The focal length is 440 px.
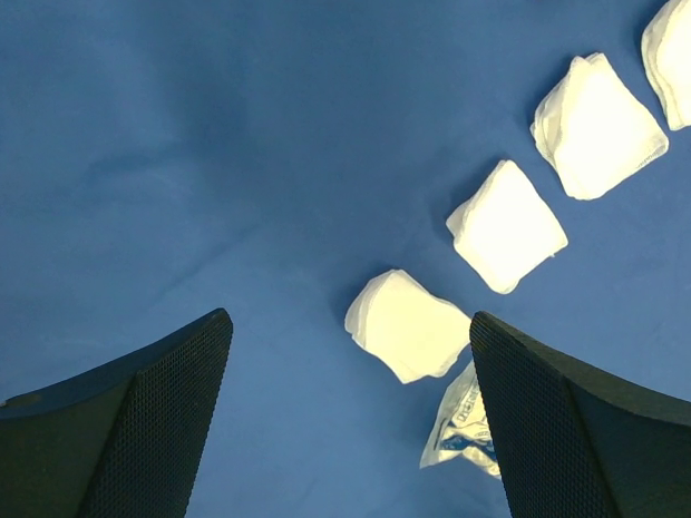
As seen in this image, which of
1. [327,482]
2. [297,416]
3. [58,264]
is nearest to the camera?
[58,264]

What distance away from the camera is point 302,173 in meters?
0.24

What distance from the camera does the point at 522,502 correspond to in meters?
0.10

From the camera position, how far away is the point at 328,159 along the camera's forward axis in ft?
0.77

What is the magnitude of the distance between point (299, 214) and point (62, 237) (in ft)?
0.42

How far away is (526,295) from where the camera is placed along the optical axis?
279 millimetres

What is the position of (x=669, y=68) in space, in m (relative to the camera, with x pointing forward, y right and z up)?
(0.225, 0.171, 0.100)

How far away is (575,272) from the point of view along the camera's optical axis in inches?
10.91

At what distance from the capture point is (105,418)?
76mm

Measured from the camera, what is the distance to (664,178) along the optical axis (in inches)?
10.24

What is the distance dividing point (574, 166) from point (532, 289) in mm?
81

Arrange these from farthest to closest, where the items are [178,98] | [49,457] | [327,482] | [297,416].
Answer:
[327,482] > [297,416] > [178,98] > [49,457]

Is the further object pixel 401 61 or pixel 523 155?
pixel 523 155

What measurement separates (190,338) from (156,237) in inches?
5.51

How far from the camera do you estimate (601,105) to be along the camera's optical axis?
227 mm

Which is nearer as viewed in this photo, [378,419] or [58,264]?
[58,264]

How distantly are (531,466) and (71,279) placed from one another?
246 millimetres

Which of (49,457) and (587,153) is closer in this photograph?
(49,457)

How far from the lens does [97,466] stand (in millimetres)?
74

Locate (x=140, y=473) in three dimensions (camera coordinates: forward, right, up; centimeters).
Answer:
(8.9, -4.2, -4.4)

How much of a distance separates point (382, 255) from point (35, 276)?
195 mm

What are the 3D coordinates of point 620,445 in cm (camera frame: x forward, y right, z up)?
(6.7, 4.3, -2.9)

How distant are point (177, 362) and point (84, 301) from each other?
17.7 centimetres
